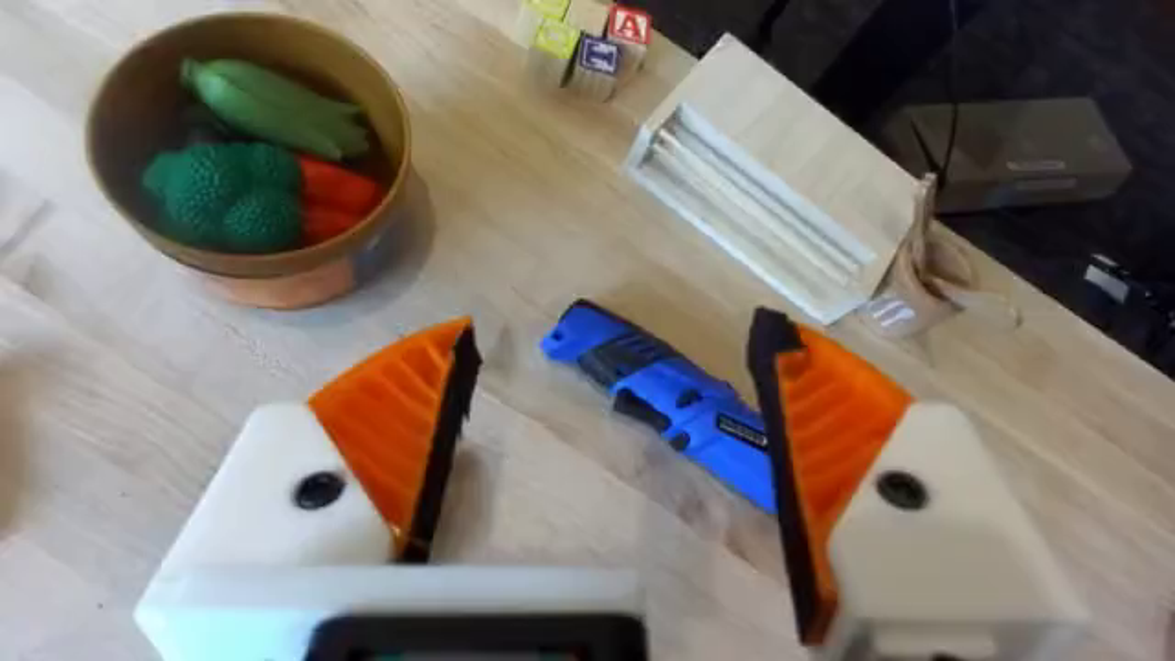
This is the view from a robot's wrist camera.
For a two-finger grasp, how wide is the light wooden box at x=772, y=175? ~5 inches
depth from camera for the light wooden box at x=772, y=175 ~19 inches
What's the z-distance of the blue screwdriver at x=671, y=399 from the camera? ~16 inches
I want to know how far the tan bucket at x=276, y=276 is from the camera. ~13 inches
